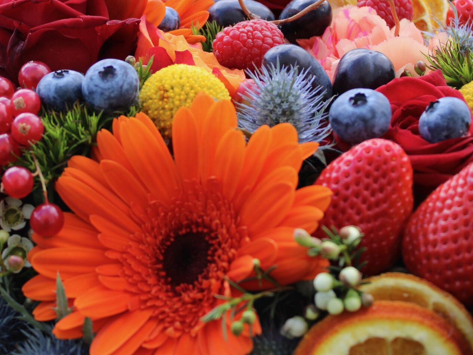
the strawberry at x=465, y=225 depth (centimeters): 29.9
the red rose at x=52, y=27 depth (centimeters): 34.1
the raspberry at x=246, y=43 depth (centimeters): 37.1
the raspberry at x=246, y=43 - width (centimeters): 1.8
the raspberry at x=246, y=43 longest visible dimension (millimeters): 27
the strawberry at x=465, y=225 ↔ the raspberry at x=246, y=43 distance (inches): 4.4
